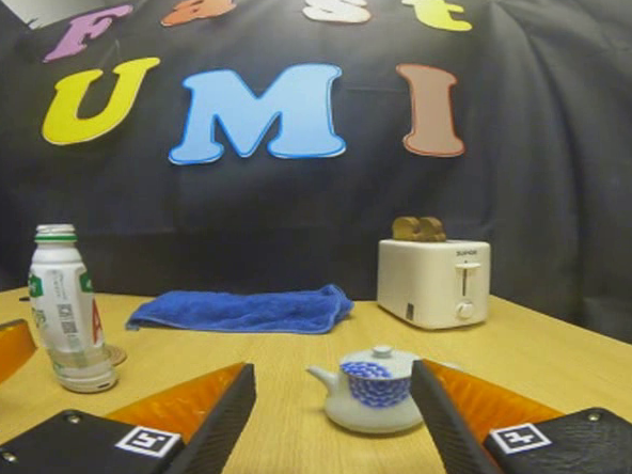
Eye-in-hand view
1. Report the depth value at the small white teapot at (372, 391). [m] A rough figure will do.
Along the camera's viewing axis, the small white teapot at (372, 391) is 0.19 m out.
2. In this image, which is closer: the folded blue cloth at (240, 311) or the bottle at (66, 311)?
Of the two, the folded blue cloth at (240, 311) and the bottle at (66, 311), the one nearest the camera is the bottle.
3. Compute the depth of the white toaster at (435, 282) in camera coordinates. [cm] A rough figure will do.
The distance between the lens and the white toaster at (435, 282) is 46 cm.
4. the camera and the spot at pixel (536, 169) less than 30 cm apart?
no
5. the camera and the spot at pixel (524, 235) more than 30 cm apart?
yes
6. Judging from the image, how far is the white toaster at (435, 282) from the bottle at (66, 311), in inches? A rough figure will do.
The bottle at (66, 311) lies at a distance from the white toaster at (435, 282) of about 18 in.
